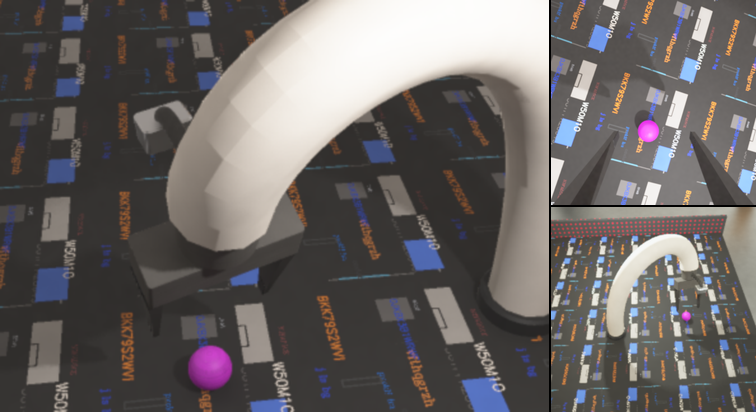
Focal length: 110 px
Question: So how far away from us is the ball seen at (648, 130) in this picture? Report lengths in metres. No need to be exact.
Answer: about 0.20 m

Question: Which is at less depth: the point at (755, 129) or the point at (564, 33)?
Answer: the point at (564, 33)

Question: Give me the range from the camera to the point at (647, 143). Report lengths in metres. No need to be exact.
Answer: about 0.24 m

